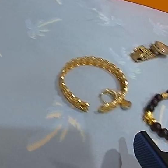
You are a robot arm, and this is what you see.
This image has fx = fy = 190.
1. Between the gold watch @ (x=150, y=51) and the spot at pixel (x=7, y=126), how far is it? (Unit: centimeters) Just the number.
17.1
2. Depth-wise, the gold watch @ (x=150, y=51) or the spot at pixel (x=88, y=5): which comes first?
gold watch @ (x=150, y=51)
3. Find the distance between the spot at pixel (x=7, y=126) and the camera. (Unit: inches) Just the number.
5.0
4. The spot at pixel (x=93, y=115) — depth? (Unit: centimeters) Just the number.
14.7
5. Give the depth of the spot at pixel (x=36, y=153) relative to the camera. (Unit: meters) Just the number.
0.121
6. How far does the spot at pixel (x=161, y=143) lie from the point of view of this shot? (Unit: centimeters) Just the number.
14.0
